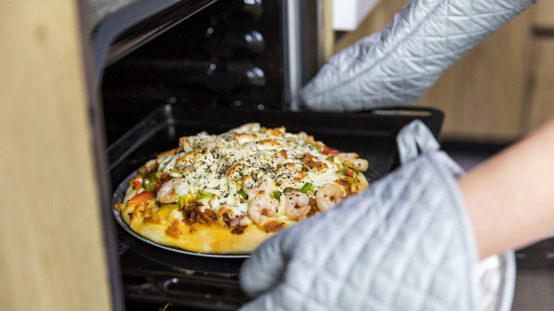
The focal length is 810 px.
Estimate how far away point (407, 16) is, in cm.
90.4
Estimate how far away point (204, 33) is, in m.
1.03
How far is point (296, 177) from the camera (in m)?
0.82
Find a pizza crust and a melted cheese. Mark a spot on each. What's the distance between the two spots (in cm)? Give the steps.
Pizza crust: at (212, 222), depth ≈ 78.0 cm
Melted cheese: at (250, 160), depth ≈ 84.6 cm
Gap across the image ≈ 6.8 cm
Depth gap = 84.6 − 78.0 = 6.6 cm
Total distance = √(gap across the image² + depth gap²) = √(6.8² + 6.6²) = 9.5 cm
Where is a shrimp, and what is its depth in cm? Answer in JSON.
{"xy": [172, 190], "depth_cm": 80.8}
